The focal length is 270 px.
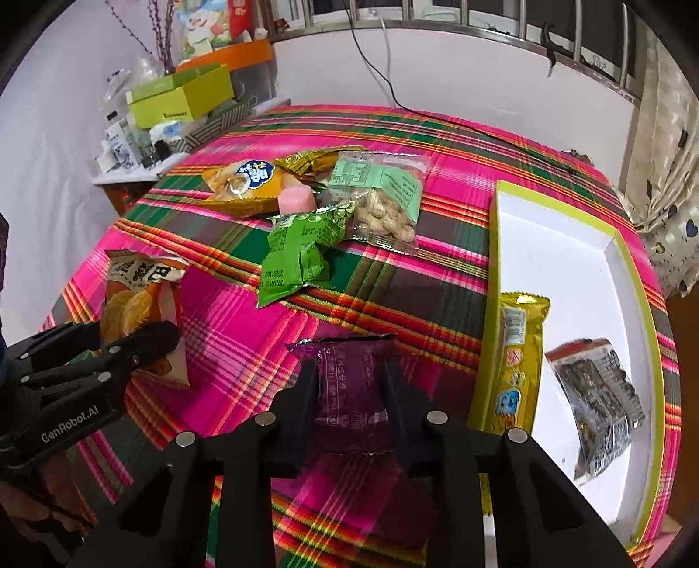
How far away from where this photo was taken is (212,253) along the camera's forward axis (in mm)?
220

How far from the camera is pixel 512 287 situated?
169 millimetres

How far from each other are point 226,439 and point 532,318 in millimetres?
161

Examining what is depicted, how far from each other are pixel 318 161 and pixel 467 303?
18.1 cm

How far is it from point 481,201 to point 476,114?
1.565 feet

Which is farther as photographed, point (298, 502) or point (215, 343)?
point (215, 343)

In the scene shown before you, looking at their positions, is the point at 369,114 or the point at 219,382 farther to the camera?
the point at 369,114

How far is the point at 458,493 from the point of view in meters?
0.046

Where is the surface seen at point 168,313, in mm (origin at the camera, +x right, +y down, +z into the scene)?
(-108, 10, 135)

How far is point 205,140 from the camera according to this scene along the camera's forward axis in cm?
46.2

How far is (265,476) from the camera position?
0.186ft

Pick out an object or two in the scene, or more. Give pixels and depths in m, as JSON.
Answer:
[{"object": "tray", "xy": [563, 227], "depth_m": 0.194}, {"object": "pink cup", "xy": [297, 199], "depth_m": 0.187}, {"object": "purple packet", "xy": [354, 385], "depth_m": 0.110}, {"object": "plaid cloth", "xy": [227, 306], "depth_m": 0.184}, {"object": "green packet", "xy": [302, 253], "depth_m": 0.160}, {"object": "yellow bar", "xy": [516, 362], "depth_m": 0.116}]

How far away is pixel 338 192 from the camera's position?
0.619 feet

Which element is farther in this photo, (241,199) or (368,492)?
(241,199)

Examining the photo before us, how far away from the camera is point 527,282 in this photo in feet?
0.558

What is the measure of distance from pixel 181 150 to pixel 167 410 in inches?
21.83

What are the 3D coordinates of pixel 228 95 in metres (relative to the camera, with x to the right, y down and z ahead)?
(-0.287, -0.480, 0.458)

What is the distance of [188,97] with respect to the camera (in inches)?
14.31
